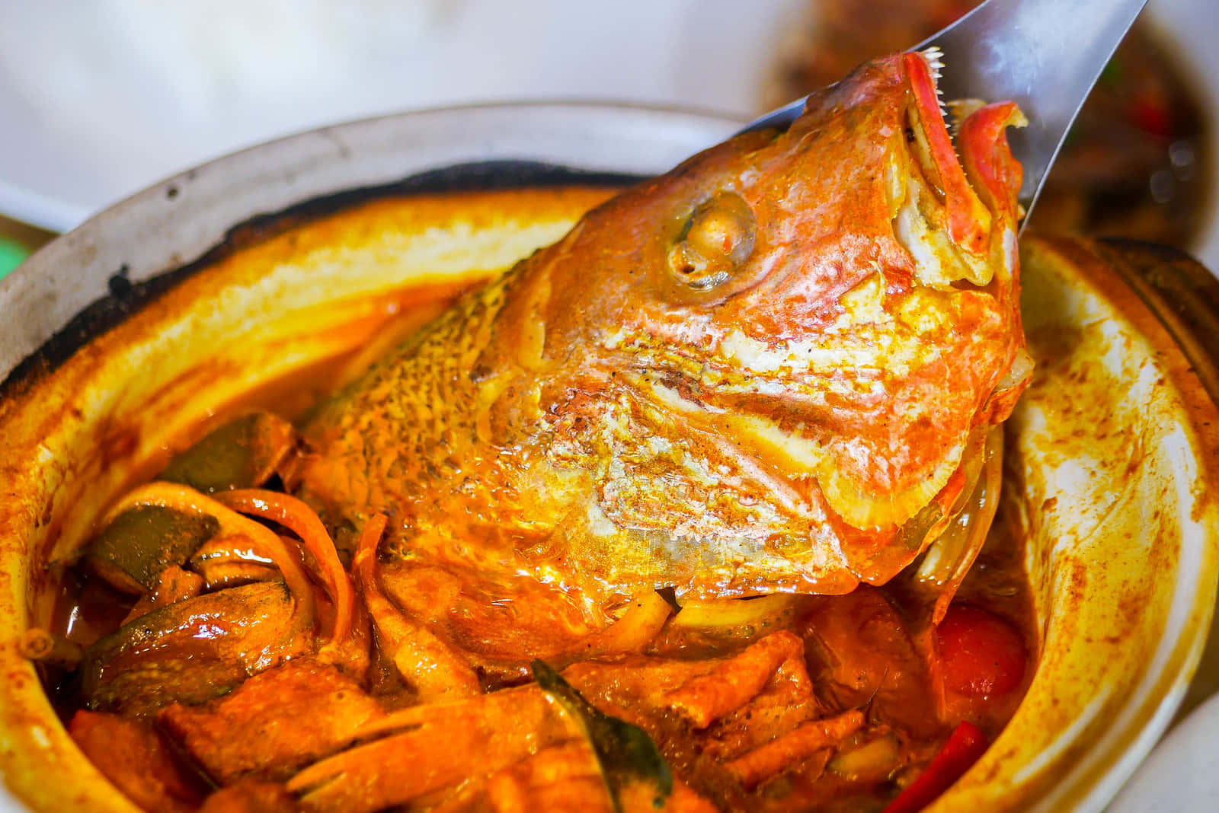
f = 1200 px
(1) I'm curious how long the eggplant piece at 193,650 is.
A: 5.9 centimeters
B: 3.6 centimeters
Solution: A
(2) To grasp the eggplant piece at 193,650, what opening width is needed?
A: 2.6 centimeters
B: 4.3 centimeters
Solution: A
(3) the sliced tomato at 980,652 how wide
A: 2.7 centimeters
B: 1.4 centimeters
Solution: A
